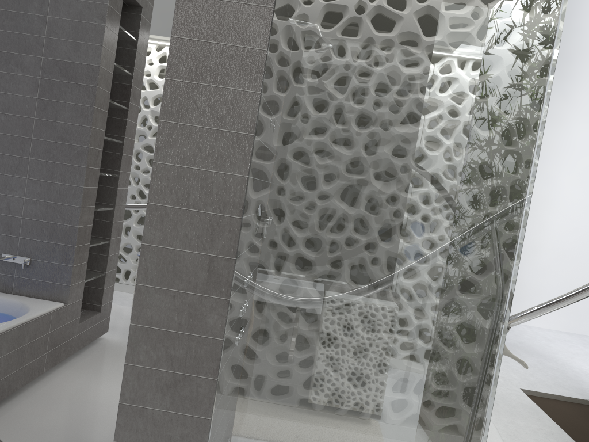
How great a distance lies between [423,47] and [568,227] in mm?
7962

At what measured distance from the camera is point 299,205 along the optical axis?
63.9 inches

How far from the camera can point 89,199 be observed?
349cm

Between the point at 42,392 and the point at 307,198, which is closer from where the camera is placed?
the point at 307,198

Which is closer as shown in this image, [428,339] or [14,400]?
[428,339]

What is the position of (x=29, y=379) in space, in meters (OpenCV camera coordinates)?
(-1.60, 0.96, 3.07)

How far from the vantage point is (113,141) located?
3.83 metres

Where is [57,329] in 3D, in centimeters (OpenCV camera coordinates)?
(-155, 71, 333)

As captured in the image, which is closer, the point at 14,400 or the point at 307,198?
the point at 307,198

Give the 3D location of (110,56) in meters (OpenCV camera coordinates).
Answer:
(-1.25, -1.12, 3.47)

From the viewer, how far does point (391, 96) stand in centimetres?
159

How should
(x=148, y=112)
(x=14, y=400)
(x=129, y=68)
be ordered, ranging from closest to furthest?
(x=14, y=400)
(x=129, y=68)
(x=148, y=112)

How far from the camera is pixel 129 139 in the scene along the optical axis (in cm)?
404

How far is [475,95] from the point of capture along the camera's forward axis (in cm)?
158

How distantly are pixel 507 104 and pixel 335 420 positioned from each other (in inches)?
44.8

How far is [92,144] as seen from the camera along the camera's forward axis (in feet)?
11.2

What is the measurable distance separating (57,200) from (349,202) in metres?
2.49

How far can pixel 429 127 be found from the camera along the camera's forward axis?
1.59m

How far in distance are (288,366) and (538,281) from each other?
7925 millimetres

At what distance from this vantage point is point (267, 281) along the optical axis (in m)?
1.64

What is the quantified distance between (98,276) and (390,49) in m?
3.05

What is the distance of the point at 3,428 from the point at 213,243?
1877 mm

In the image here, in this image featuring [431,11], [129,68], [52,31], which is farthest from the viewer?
[129,68]
